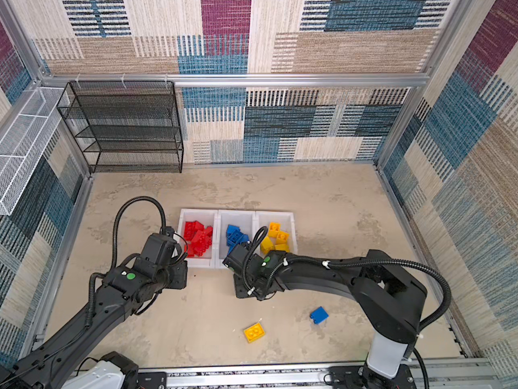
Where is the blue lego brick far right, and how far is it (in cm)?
(319, 315), 85.2 cm
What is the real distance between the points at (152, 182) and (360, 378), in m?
0.896
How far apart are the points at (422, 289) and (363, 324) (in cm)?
40.0
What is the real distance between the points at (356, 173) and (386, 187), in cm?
13.2
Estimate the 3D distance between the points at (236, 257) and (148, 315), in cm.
35.2
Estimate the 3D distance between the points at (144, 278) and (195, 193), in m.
0.595
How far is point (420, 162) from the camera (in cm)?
102.9
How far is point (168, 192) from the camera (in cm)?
115.5
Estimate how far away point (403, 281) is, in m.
0.493
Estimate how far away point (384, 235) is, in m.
1.028
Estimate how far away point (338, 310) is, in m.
0.868
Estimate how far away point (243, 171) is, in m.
1.214
